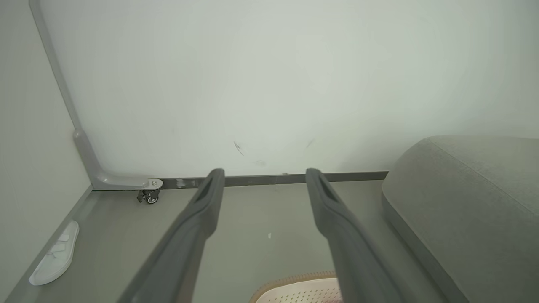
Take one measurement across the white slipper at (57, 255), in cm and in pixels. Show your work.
Physical size ≈ 5.9 cm
Endpoints: (49, 249), (69, 264)
Size in pixels = √((69 − 49)² + (264 − 249)²) = 25 px
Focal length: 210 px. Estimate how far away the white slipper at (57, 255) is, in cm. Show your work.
Distance = focal length × physical size / size in pixels = 210 × 5.9 / 25 = 49.6 cm
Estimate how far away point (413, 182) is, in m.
0.57
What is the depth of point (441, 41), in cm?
61.7
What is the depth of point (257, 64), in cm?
57.5
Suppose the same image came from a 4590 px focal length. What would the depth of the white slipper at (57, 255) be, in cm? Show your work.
Distance = focal length × physical size / size in pixels = 4590 × 5.9 / 25 = 1083.2 cm
